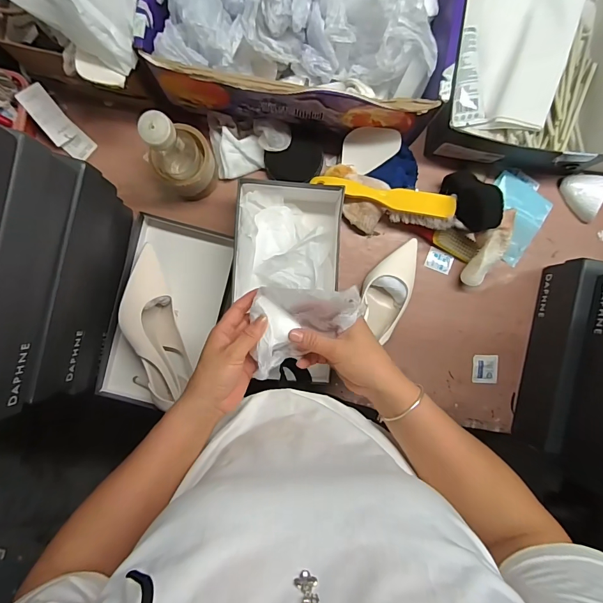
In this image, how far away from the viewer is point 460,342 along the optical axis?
65.4cm

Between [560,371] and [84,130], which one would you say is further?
[84,130]

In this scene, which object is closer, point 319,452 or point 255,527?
point 255,527

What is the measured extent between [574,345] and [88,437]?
147.4cm

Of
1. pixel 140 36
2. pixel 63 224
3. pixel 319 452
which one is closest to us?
pixel 319 452

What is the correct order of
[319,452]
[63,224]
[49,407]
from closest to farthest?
1. [319,452]
2. [63,224]
3. [49,407]

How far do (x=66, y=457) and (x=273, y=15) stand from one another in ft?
4.818

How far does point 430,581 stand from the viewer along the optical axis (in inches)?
8.08

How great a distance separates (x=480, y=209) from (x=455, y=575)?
1.572ft

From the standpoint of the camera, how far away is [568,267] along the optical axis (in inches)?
23.46

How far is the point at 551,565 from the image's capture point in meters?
0.273

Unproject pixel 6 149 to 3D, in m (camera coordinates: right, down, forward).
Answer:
(-0.265, -0.136, 0.344)

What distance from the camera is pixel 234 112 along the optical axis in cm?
59.4

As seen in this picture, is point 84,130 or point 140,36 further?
point 84,130

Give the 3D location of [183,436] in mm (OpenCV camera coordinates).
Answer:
(-121, 139, 375)

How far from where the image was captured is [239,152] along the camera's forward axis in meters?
0.610

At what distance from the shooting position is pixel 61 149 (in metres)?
0.624

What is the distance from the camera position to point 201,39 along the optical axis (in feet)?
1.635

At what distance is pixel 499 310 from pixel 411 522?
512 mm

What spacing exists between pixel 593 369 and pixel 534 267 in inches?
7.83

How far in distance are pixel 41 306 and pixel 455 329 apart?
61.4 centimetres

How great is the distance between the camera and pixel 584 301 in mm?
564

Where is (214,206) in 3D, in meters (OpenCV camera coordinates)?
(-0.148, -0.160, 0.650)
